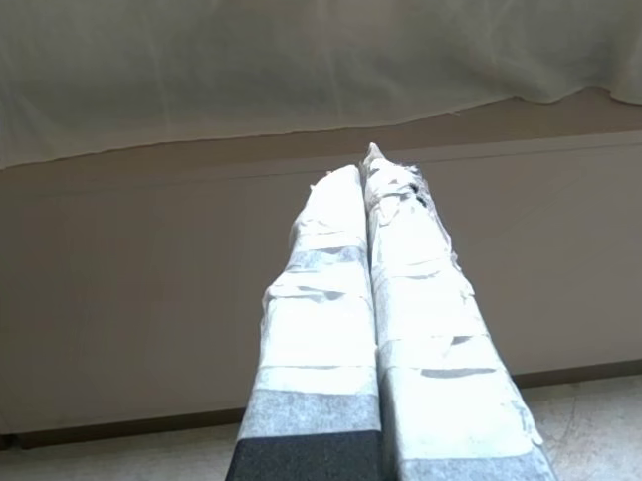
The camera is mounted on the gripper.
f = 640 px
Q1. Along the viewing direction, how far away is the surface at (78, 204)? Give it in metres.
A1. 0.524

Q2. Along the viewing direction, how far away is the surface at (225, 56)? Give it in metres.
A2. 0.539

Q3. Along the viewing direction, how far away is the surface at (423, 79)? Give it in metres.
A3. 0.558

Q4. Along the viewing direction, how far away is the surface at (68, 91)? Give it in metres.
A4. 0.530

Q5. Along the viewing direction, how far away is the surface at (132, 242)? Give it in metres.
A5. 0.560

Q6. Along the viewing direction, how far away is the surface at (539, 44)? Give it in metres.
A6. 0.562

